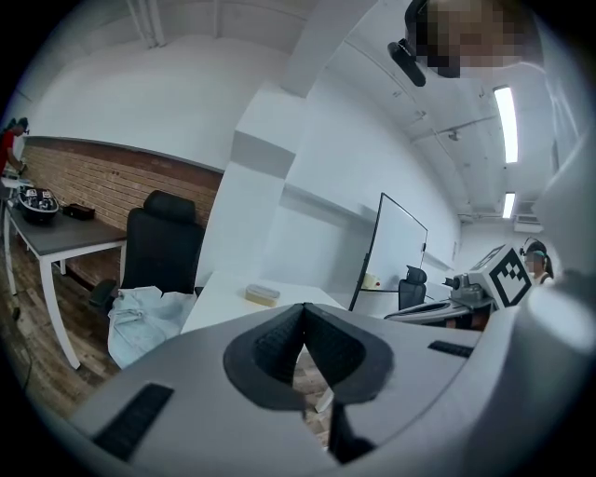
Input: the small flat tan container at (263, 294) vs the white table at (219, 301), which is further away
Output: small flat tan container
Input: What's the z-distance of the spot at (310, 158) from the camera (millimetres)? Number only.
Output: 1035
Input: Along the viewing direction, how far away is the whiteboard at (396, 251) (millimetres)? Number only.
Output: 1280
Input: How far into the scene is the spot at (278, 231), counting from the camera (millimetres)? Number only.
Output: 1136
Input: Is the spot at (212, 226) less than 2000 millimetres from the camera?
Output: yes
